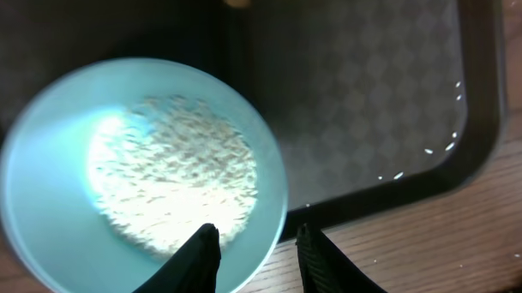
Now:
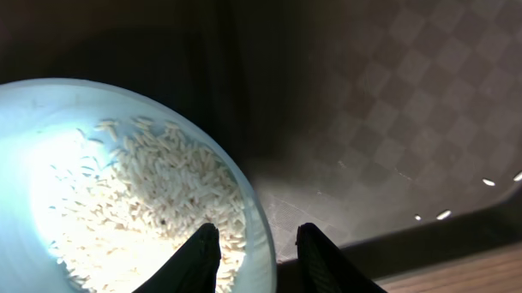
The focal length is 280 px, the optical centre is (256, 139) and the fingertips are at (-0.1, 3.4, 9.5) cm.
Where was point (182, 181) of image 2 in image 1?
[208, 145]
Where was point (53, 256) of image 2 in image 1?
[97, 208]
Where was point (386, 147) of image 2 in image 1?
[356, 124]
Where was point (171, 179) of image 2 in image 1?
[200, 144]
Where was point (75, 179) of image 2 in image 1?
[121, 144]
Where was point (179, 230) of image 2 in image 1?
[207, 180]
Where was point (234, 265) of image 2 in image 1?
[247, 209]
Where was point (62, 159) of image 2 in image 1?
[109, 129]
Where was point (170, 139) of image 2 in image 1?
[199, 113]
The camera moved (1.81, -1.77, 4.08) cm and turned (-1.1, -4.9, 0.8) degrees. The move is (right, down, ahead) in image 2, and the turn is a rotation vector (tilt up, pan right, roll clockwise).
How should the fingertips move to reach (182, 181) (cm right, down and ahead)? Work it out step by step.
Match in image 1: (208, 145)
Lens distortion: small
Corrected for the turn = (208, 145) rotated by (1.1, 4.9, -0.8) degrees = (232, 140)
Shift in x = 232 - 182 = 50 px
Pixels from centre = 232 - 256 = -24 px
Depth = (focal length · move right - pixels from centre · move ahead) / shift = (280 · 1.81 - (-24) · 4.08) / 50 = (506.8 - (-97.92)) / 50 = 604.72 / 50 = 12.1 cm
Right of the camera = (x - centre x) · depth / focal length = (182 - 256) · 12.1 / 280 = -3.2 cm
Down from the camera = (y - centre y) · depth / focal length = (181 - 139) · 12.1 / 280 = 1.8 cm
From the fingertips = (right, down, depth) - fingertips = (-3.2, 1.8, 12.1) - (-0.1, 3.4, 9.5) = (-3.1, -1.6, 2.6) cm
Between the fingers? no
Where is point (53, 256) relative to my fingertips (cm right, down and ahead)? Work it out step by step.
Match in image 1: (97, 208)
Lens distortion: small
Corrected for the turn = (97, 208) rotated by (1.1, 4.9, -0.8) degrees = (129, 201)
Shift in x = 129 - 53 = 76 px
Pixels from centre = 129 - 256 = -127 px
Depth = (focal length · move right - pixels from centre · move ahead) / shift = (280 · 1.81 - (-127) · 4.08) / 76 = (506.8 - (-518.16)) / 76 = 1024.96 / 76 = 13.5 cm
Right of the camera ≈ -10.0 cm
Down from the camera ≈ 5.7 cm
From the fingertips = (right, down, depth) - fingertips = (-10.0, 5.7, 13.5) - (-0.1, 3.4, 9.5) = (-9.9, 2.3, 4.0) cm
Between the fingers? no
